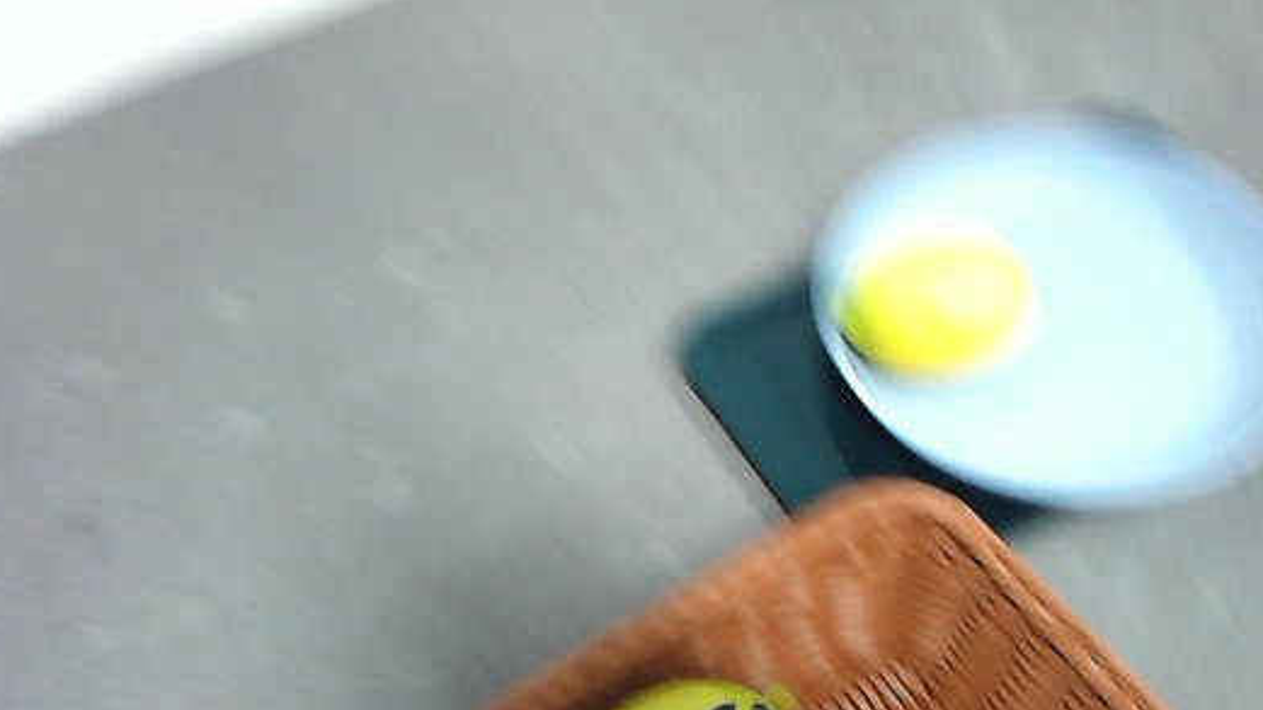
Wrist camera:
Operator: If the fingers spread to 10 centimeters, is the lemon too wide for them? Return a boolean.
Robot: false
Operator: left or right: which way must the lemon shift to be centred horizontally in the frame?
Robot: left
